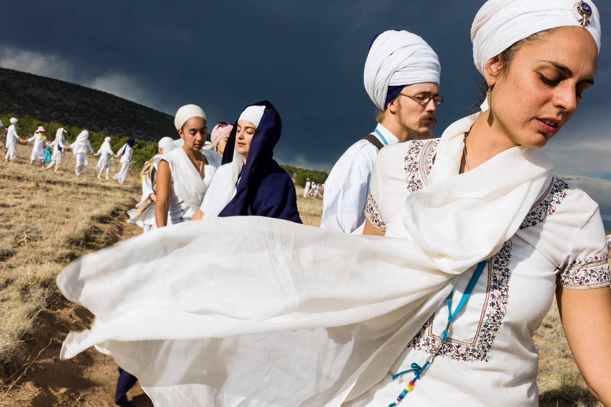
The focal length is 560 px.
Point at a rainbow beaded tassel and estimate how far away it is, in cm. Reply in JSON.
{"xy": [411, 382], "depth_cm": 88.1}
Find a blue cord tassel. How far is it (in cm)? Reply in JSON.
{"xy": [414, 370], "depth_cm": 88.4}
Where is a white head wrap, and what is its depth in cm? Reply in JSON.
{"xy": [398, 64], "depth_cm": 151.4}
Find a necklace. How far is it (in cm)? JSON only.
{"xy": [466, 150], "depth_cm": 95.3}
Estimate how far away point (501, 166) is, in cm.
86.9
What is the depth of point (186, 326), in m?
0.81
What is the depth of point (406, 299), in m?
0.86
